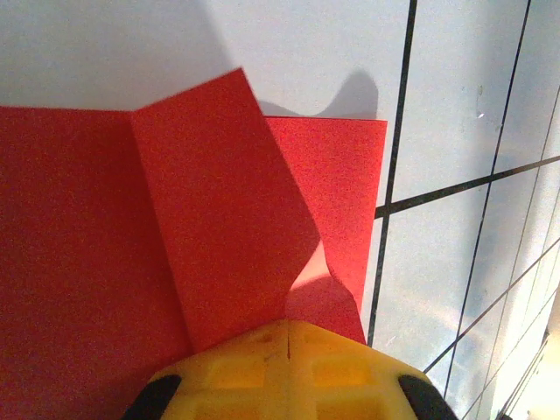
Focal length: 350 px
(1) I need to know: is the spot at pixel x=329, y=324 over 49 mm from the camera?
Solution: Yes.
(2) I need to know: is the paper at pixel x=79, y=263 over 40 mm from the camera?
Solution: Yes.
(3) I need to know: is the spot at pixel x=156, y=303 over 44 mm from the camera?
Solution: Yes.
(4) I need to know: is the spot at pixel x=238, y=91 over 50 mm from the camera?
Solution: Yes.
